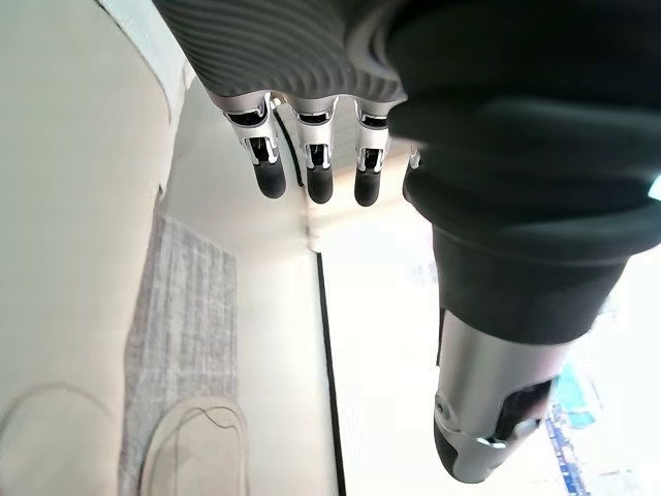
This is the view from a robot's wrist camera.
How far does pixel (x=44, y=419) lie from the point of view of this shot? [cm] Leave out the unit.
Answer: 29.5
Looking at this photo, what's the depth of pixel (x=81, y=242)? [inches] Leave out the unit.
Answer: 12.1
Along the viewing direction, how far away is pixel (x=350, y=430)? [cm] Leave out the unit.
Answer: 191.5
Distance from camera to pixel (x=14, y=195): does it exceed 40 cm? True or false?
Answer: false
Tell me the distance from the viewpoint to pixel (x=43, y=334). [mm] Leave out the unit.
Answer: 276
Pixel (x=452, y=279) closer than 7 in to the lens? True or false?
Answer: true
